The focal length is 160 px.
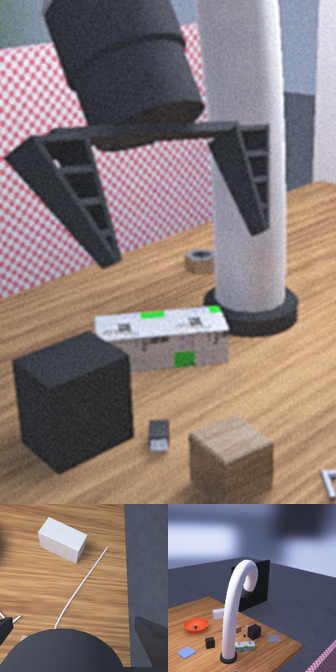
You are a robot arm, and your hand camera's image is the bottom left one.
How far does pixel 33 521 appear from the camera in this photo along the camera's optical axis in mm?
395

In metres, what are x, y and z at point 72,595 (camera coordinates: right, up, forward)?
(-0.025, -0.017, 0.345)

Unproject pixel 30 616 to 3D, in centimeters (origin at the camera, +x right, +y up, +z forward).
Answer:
(-10.6, -5.6, 32.3)

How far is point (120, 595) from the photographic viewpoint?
0.364 m

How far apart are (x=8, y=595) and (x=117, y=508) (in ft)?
1.219

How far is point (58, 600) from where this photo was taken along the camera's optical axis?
341 millimetres

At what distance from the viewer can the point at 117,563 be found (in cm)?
39.1

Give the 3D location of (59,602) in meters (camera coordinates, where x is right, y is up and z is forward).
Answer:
(-0.051, -0.030, 0.340)

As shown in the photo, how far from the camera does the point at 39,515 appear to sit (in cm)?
40.3

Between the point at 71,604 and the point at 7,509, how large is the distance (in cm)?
28.7

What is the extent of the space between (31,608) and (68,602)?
7.6 centimetres

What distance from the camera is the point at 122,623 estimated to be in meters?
0.344

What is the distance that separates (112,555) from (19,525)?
0.240m

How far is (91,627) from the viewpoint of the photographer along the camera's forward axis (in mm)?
333

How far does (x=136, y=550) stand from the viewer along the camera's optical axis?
135.1cm

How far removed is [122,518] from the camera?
439 mm
